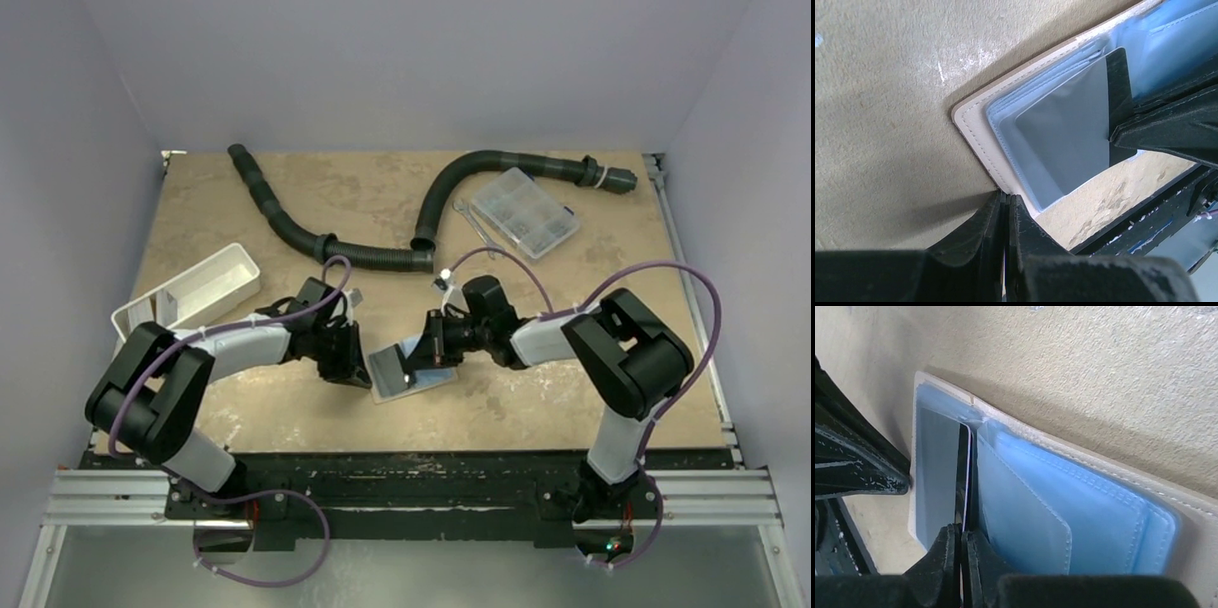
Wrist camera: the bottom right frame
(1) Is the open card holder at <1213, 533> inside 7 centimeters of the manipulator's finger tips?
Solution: no
